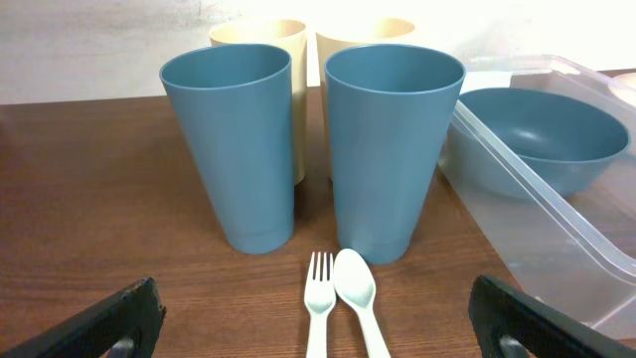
Prompt: What lateral correction lines the TCP up with the bowl at <568, 139>? [meters]
Response: right by 0.294 m

Prompt: so is the container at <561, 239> left of the tool tip or what
Response: no

Prompt: What is the forward (approach-axis) distance from the jaw tips to the container? [meters]
Response: about 0.097 m

Prompt: my fingertips and the white fork, less than 0.082 m apart?
Response: no

